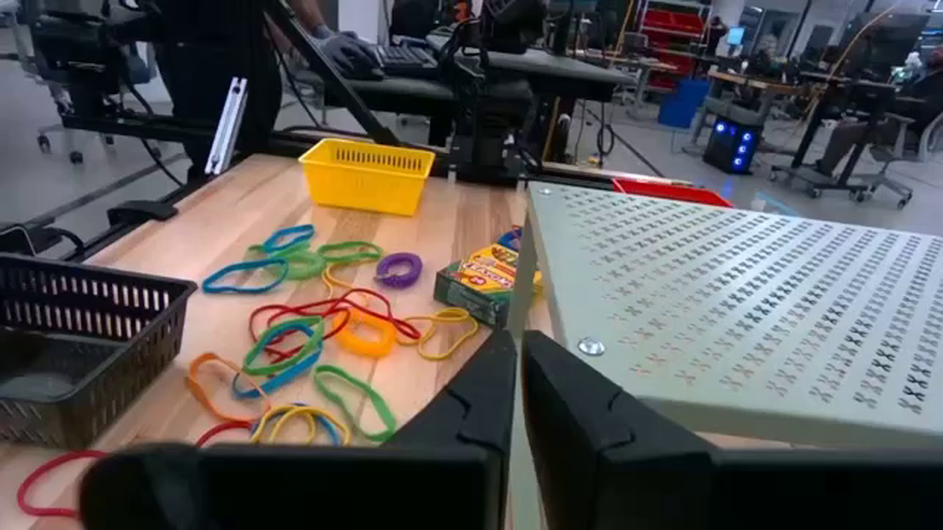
Input: Robot, how far forward along the gripper's pointing direction is the black bin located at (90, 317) from your fingertips?
a: 131 millimetres b: 197 millimetres
Output: b
Input: State the lateral offset of the black bin with respect to the gripper tips.
a: 273 millimetres to the right b: 273 millimetres to the left
Output: b
